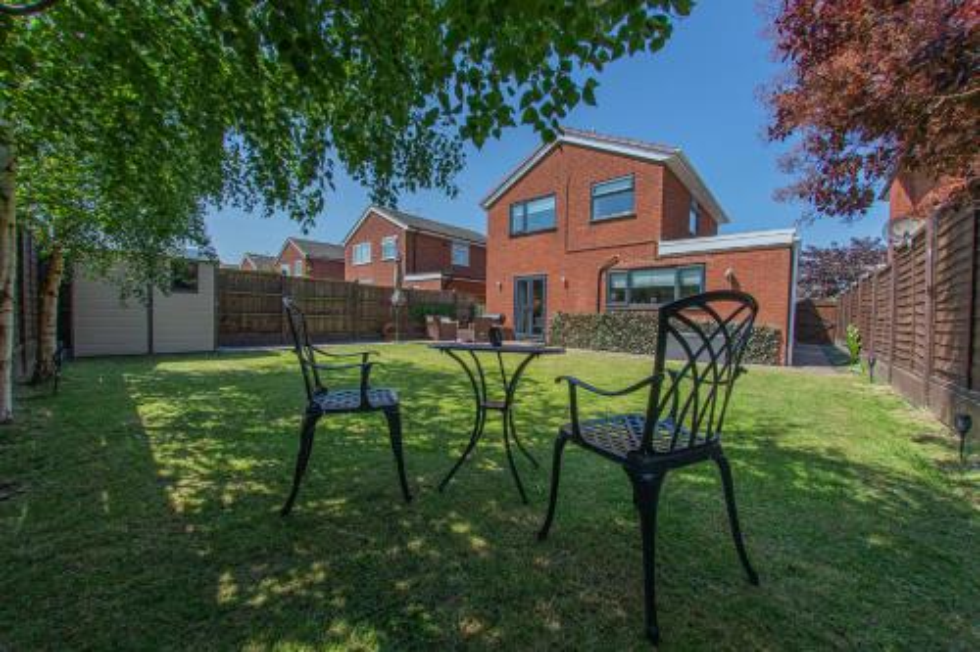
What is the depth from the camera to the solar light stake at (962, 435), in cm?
313.4
